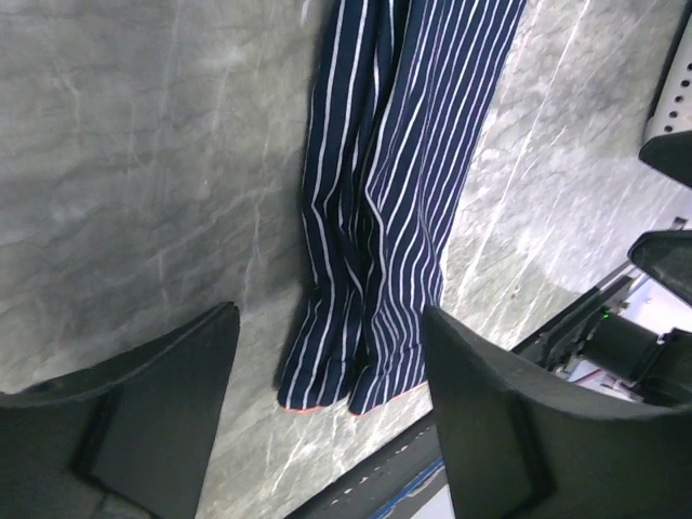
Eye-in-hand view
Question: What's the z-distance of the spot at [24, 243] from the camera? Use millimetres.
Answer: 102

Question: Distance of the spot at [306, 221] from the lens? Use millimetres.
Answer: 149

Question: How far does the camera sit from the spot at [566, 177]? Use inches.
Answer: 11.3

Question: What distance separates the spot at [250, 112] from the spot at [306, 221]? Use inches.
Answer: 1.6

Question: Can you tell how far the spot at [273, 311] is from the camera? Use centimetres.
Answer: 16.6

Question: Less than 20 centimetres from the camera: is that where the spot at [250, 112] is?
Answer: Yes.

